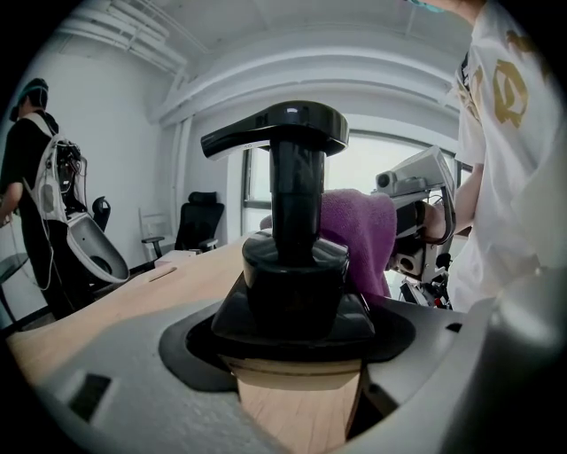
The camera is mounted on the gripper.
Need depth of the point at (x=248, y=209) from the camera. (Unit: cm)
164.9 cm
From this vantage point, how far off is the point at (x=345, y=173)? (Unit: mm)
1300 mm
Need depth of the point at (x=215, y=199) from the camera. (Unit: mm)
1370 mm
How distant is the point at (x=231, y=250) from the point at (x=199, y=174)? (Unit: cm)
138.8 cm
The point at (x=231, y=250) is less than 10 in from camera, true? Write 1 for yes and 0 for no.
0
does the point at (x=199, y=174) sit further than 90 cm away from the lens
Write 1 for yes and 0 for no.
1
